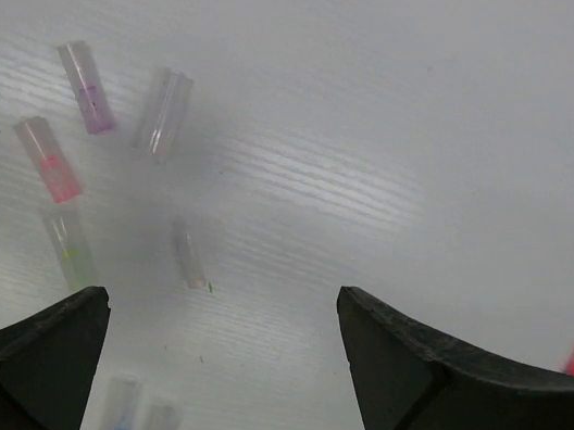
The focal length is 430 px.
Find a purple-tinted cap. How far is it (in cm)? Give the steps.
Location: (86, 87)
Edges: (74, 91), (100, 82)
Span in pixels = sqrt((100 - 74)^2 + (91 - 82)^2) = 28 px
True span ≈ 1.2 cm
Depth = focal length * true span / span in pixels = 430 * 1.2 / 28 = 18.4 cm
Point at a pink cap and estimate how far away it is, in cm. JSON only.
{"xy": [49, 160], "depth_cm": 19.8}
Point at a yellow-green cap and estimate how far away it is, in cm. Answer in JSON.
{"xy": [71, 245], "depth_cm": 21.0}
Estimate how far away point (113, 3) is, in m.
0.188
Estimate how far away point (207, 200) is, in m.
0.220
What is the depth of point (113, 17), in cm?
18.9
